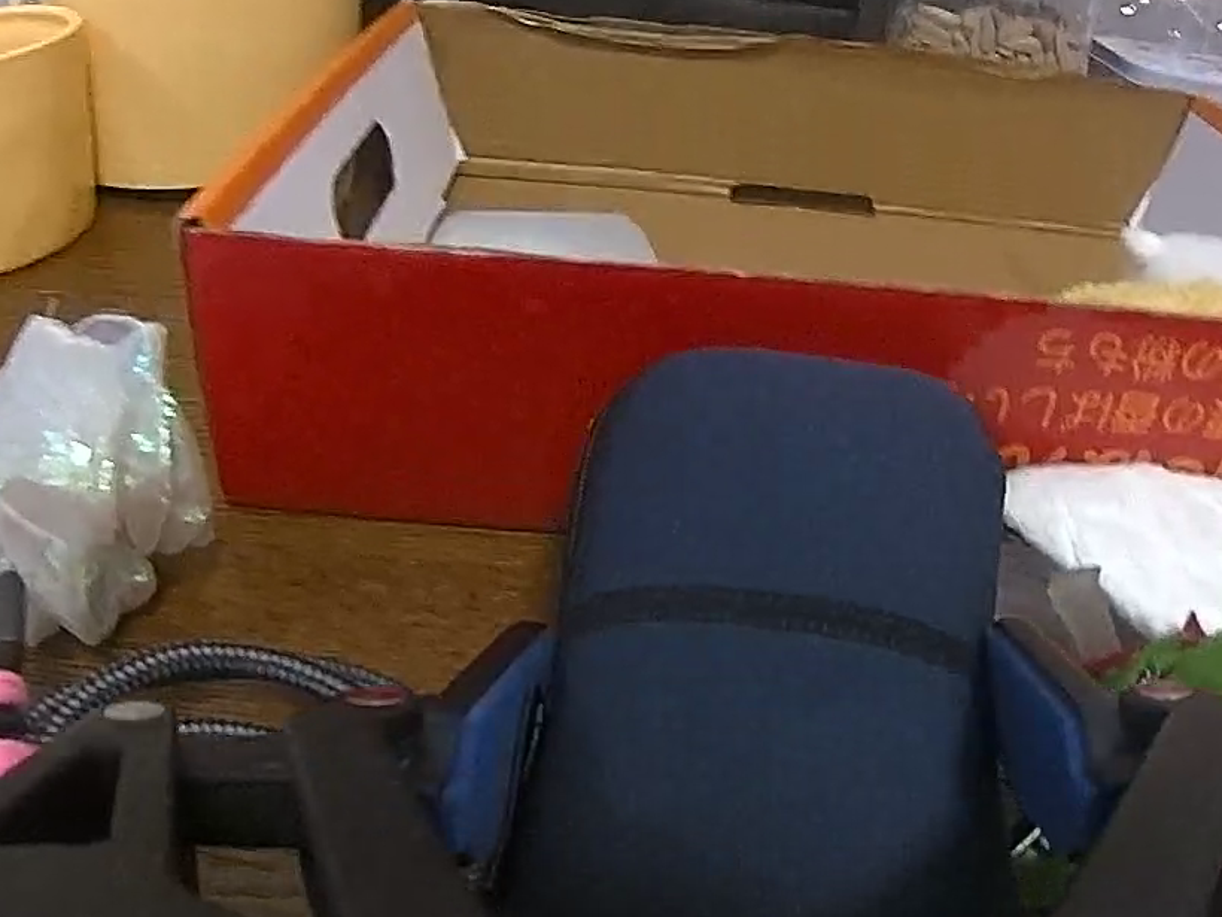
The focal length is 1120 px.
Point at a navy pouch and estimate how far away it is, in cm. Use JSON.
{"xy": [775, 567], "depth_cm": 13.9}
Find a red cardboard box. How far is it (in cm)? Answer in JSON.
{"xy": [544, 388], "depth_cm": 22.6}
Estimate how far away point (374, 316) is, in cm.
21.3
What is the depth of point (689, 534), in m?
0.14
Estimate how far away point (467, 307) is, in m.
0.21
